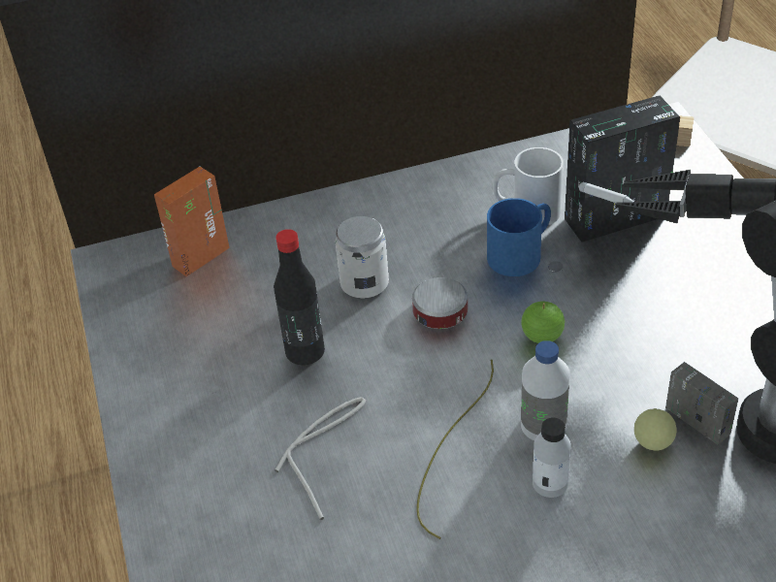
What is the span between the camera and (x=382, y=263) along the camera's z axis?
185.0 cm

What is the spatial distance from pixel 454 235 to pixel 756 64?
130.7 centimetres

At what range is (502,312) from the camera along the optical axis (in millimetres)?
1844

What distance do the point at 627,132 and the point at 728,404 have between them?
1.512ft

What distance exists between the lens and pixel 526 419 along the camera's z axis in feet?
5.406

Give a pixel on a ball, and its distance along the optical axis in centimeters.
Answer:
[655, 429], 160.3 centimeters

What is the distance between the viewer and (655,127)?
183.3 cm

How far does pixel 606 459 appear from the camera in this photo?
1.634 meters

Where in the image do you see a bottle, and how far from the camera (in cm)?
(297, 304), 170.2 cm

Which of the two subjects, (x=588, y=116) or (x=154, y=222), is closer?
(x=588, y=116)

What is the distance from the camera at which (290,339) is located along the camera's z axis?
5.765ft

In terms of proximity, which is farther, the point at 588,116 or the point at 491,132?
the point at 491,132

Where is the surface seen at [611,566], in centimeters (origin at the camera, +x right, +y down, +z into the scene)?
(28.2, 34.8, 151.4)

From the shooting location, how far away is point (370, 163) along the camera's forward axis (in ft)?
7.745

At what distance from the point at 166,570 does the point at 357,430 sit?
32.8cm

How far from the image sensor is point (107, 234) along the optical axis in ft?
7.490

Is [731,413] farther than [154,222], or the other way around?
[154,222]

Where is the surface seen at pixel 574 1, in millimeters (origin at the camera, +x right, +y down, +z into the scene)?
(350, -543, 2249)

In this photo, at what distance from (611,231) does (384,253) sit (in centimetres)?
38.7
